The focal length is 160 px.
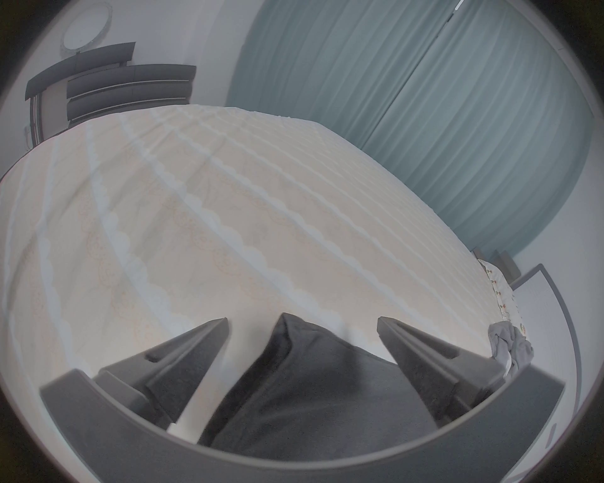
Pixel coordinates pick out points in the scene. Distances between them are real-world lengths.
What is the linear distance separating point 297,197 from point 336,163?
0.894 ft

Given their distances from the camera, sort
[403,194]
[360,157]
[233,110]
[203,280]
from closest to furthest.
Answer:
[203,280]
[233,110]
[403,194]
[360,157]

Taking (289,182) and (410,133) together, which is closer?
(289,182)

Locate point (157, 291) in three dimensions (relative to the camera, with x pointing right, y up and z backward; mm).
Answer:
(-95, -33, -83)

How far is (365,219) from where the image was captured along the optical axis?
0.268 meters

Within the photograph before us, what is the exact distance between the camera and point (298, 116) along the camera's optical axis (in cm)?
120.0

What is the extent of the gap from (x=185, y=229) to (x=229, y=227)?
0.039 m

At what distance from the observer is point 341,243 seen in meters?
0.196

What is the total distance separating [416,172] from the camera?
3.261ft

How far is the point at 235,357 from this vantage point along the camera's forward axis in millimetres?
82

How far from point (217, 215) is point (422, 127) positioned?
1367 mm

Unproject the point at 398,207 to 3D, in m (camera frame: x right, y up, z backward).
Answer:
(0.281, 0.099, -0.427)

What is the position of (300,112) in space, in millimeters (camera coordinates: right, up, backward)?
(-8, 1100, -1175)

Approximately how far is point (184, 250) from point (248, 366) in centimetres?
9.4

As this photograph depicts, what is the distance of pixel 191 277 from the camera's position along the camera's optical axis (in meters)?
0.100

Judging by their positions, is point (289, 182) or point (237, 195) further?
point (289, 182)

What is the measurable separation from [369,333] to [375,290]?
0.175 ft

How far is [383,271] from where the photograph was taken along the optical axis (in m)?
0.198

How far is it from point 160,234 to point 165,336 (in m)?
0.078

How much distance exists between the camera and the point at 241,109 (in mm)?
454

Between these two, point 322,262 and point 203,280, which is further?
point 322,262

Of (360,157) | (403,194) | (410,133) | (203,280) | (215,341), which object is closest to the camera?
(215,341)

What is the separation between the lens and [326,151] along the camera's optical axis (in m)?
0.469
